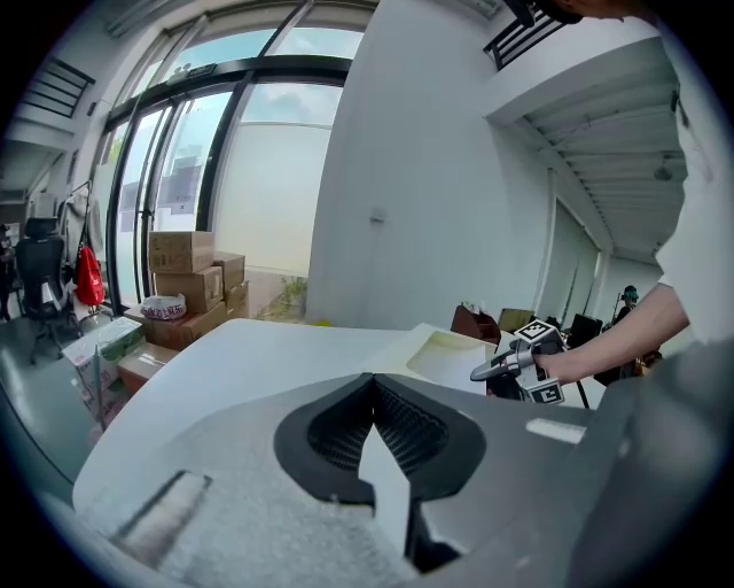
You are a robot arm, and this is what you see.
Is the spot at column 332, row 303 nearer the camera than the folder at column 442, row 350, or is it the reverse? The folder at column 442, row 350, by the look of it.
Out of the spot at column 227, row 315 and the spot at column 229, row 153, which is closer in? Should be the spot at column 227, row 315.
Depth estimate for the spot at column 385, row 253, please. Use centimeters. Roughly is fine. 107 centimeters, roughly.
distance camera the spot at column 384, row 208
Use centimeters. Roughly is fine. Roughly 100 centimeters.
